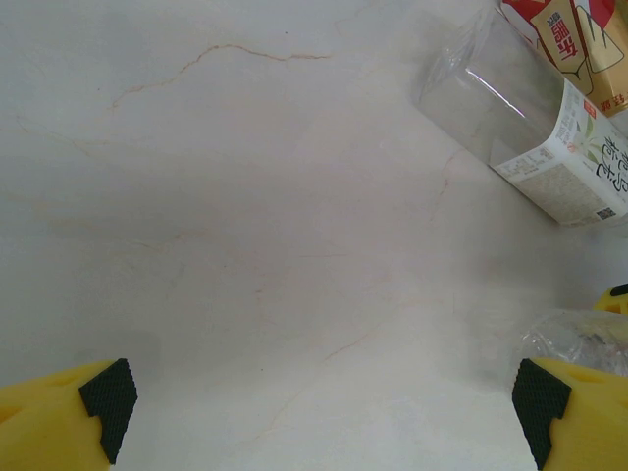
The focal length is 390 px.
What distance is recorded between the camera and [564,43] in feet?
0.984

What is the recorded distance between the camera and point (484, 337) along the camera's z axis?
0.224 meters

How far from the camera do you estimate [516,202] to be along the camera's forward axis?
27.1 cm

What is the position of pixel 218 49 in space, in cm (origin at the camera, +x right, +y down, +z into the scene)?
(-5.0, -9.6, 19.9)

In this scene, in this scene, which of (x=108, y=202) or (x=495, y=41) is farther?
(x=495, y=41)

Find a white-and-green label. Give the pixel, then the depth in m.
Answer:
[581,157], 0.235 m

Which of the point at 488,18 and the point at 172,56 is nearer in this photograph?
the point at 172,56

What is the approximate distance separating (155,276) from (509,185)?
240 mm

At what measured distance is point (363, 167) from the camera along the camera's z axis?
0.220 metres

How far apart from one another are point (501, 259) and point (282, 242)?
15.1cm

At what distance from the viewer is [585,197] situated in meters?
0.247

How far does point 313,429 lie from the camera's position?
167mm

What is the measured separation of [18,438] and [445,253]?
21.0cm

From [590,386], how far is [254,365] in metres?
0.123

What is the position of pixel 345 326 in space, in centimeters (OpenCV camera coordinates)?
(1.5, 4.4, 18.8)

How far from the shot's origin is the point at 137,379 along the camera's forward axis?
14.4cm

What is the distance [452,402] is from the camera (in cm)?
20.2

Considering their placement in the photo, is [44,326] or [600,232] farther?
[600,232]
